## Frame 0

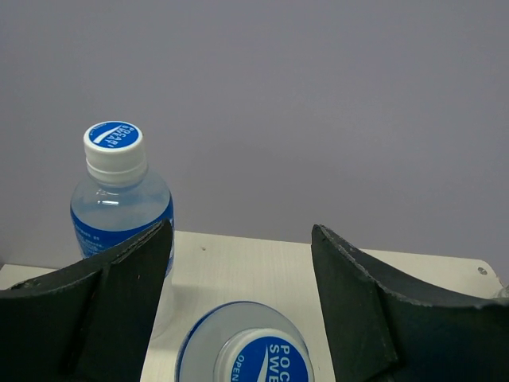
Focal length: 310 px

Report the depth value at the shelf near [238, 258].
Close to 37.3 cm.

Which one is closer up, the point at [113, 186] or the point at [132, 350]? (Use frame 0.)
Going with the point at [132, 350].

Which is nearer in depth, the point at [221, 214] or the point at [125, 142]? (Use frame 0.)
the point at [125, 142]

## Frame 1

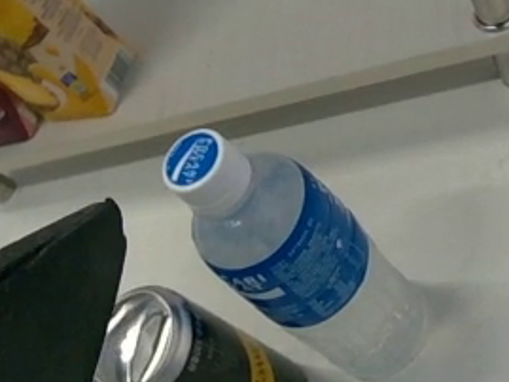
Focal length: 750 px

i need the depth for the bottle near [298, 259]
Depth: 32.9 cm.

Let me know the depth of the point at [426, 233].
Its depth is about 46.8 cm.

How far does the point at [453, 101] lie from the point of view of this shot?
Roughly 50.7 cm from the viewpoint.

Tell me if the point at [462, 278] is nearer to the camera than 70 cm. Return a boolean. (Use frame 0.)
true

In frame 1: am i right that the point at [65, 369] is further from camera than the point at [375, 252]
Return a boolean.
false

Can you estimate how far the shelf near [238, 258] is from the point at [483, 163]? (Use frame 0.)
Just about 29.6 cm.

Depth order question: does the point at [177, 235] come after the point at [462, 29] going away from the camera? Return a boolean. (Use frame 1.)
true

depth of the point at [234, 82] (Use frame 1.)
The point at [234, 82] sits about 52.6 cm away.

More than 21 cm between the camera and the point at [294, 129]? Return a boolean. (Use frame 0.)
true

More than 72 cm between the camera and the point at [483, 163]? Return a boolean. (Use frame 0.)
false

